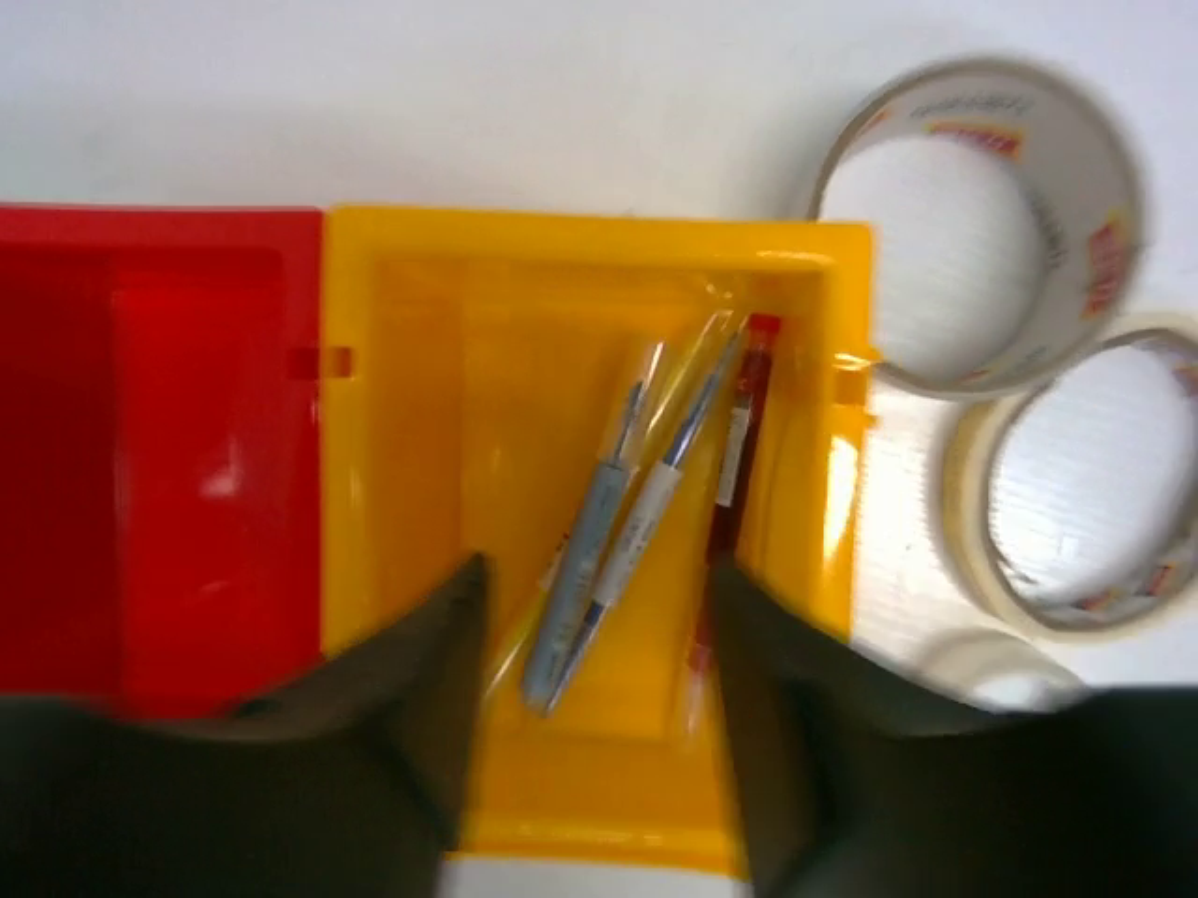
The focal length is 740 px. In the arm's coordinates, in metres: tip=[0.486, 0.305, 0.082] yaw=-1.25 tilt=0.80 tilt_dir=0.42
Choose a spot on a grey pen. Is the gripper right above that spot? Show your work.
Grey pen: pixel (656, 496)
Going straight down, the gripper lands at: (626, 517)
Offset right in the image ≈ 0.010 m
Offset up in the image ≈ 0.007 m
Image right, in the arm's axes = (cos(yaw), sin(yaw)) = (cos(-1.25), sin(-1.25)) = (0.315, -0.949)
Image up, in the arm's axes = (-sin(yaw), cos(yaw)) = (0.949, 0.315)
Move = offset right × image right + offset up × image up = 0.010 × (0.315, -0.949) + 0.007 × (0.949, 0.315) = (0.010, -0.007) m
Target = tip + move = (0.486, 0.305) + (0.010, -0.007) = (0.496, 0.298) m
Distance to move = √(0.010² + (-0.007)²) = 0.012 m
Lined up (within 0.02 m)? 0.012 < 0.02, so yes
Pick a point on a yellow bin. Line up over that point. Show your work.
Yellow bin: pixel (476, 326)
Going straight down, the gripper lands at: (626, 517)
Offset right in the image ≈ -0.047 m
Offset up in the image ≈ 0.060 m
Image right, in the arm's axes = (cos(yaw), sin(yaw)) = (cos(-1.25), sin(-1.25)) = (0.315, -0.949)
Image up, in the arm's axes = (-sin(yaw), cos(yaw)) = (0.949, 0.315)
Move = offset right × image right + offset up × image up = -0.047 × (0.315, -0.949) + 0.060 × (0.949, 0.315) = (0.042, 0.064) m
Target = tip + move = (0.486, 0.305) + (0.042, 0.064) = (0.528, 0.369) m
Distance to move = √(0.042² + 0.064²) = 0.077 m
Lined up before the move (within 0.02 m)? 0.077 ≥ 0.02, so no
